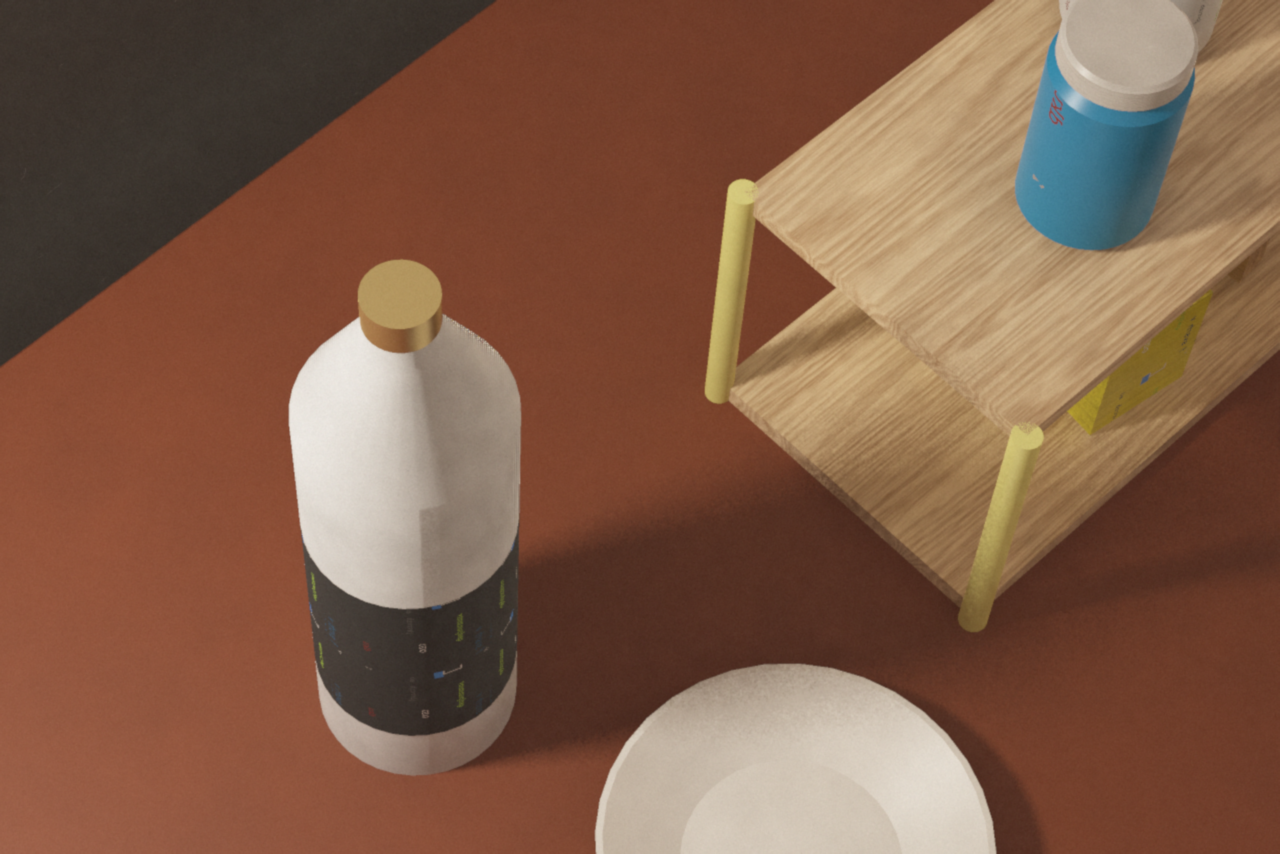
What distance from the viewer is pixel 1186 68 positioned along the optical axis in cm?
117.1

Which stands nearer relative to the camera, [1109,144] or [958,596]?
[1109,144]

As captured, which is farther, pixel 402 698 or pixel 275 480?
pixel 275 480

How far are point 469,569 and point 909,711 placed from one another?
24.4 centimetres

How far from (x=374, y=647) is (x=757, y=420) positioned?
10.75 inches

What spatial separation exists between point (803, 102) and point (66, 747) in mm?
499

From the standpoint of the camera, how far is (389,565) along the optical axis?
113.1 centimetres

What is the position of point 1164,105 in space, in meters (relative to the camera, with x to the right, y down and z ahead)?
(0.211, -0.129, 1.181)

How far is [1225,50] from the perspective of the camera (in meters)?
1.320

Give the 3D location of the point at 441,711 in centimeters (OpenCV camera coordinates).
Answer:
(-8.4, 12.0, 124.2)

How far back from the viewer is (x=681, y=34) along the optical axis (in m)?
1.518

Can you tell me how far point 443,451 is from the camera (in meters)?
1.086

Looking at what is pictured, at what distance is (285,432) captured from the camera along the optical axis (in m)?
1.382

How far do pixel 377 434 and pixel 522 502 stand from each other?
293 millimetres

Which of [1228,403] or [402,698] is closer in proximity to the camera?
[402,698]

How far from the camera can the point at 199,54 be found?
1.481m

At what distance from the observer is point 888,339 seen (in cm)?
141.2

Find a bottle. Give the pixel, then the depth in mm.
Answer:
[410,527], 1106 mm
